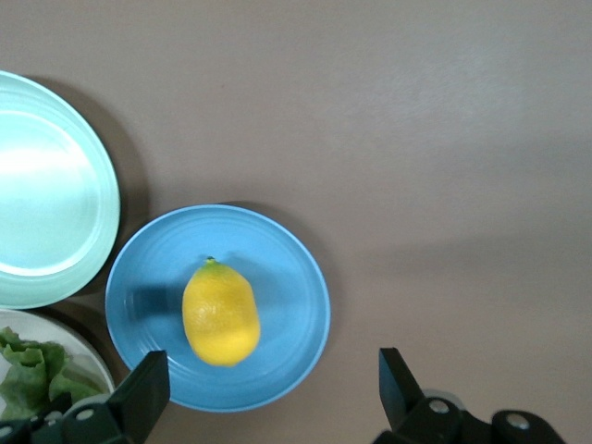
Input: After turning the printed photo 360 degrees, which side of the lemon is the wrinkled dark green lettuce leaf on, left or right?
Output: Left
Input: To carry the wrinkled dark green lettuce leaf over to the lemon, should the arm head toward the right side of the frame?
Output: Yes
